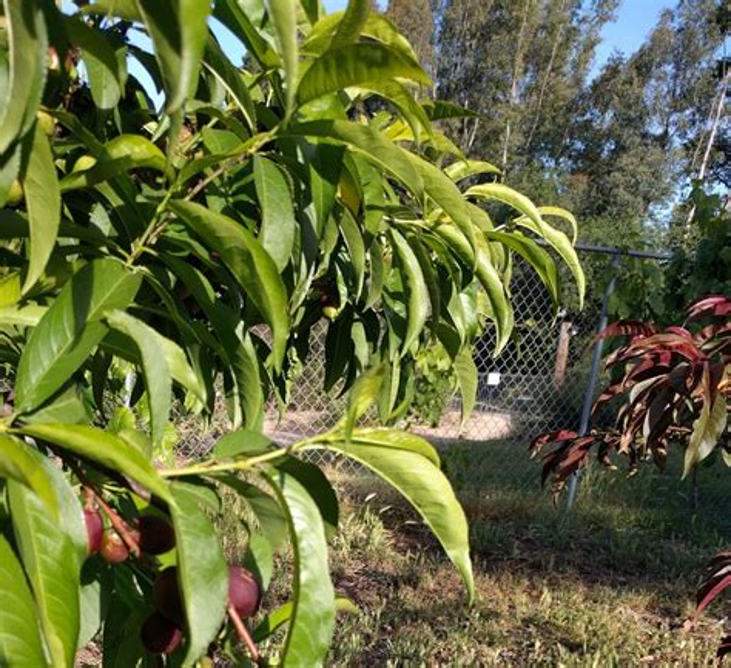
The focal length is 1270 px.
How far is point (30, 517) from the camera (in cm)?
77.4
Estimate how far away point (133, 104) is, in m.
0.964
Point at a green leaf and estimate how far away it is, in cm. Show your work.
Position in the image: (306, 576)
Endpoints: (293, 477), (315, 665)
Size in pixels = √((315 - 293)² + (665 - 477)²) = 189 px
Physical size ≈ 12.0 cm
Distance from the camera = focal length · physical size / size in pixels = 1270 · 12.0 / 189 = 80.6 cm
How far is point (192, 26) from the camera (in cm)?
73.5
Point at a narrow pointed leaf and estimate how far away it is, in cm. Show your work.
Position in the image: (40, 205)
Endpoints: (25, 292), (39, 124)
Size in pixels = √((39 - 25)² + (292 - 124)²) = 169 px
Physical size ≈ 10.6 cm
Distance from the camera = focal length · physical size / size in pixels = 1270 · 10.6 / 169 = 79.7 cm
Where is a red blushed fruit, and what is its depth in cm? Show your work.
Position in the image: (168, 596)
Endpoints: (164, 571), (176, 624)
Size in pixels = √((176 - 164)² + (624 - 571)²) = 54 px
Physical size ≈ 3.5 cm
Distance from the camera = focal length · physical size / size in pixels = 1270 · 3.5 / 54 = 82.3 cm
